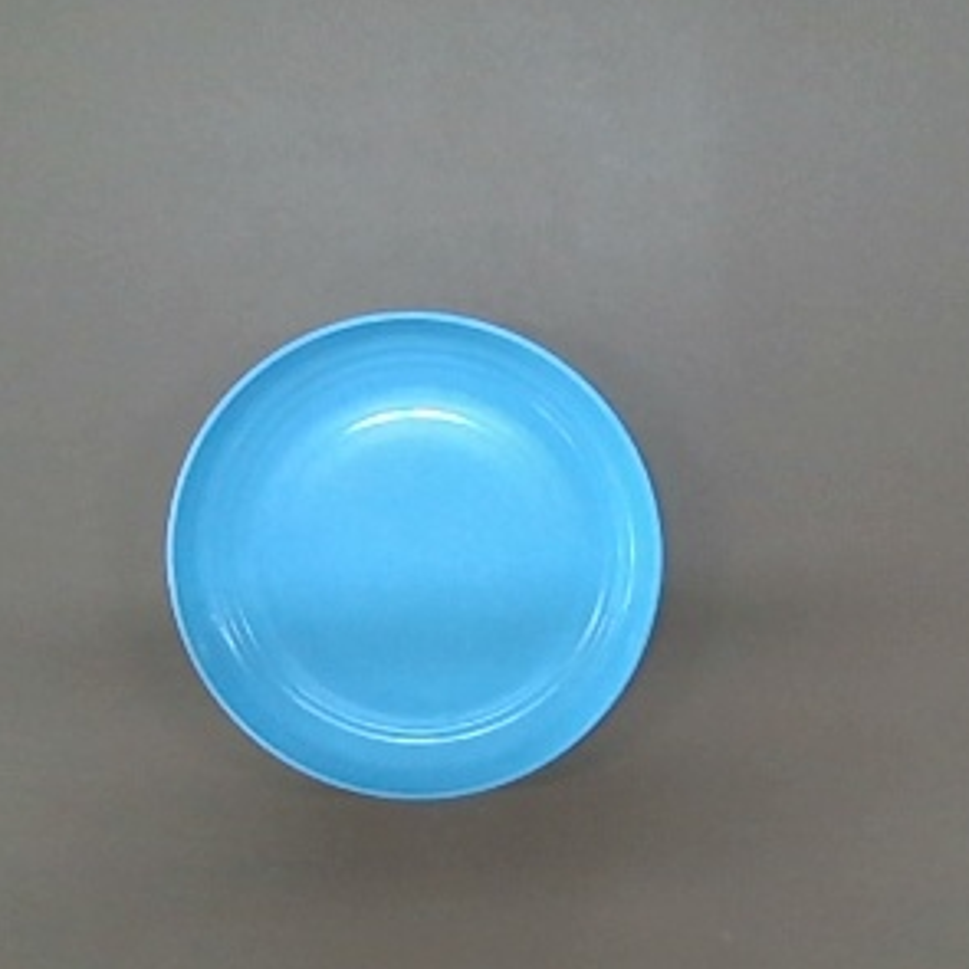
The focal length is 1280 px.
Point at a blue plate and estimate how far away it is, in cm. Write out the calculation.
Position in the image: (415, 520)
Opposite edges: (242, 381), (588, 727)
Size in pixels = √((588 - 242)² + (727 - 381)²) = 489 px
Real size ≈ 19.6 cm
Depth = focal length · real size / size in pixels = 1280 · 19.6 / 489 = 51.3 cm
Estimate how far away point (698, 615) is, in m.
0.539
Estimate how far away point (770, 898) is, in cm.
56.0
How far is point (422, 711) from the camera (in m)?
0.534
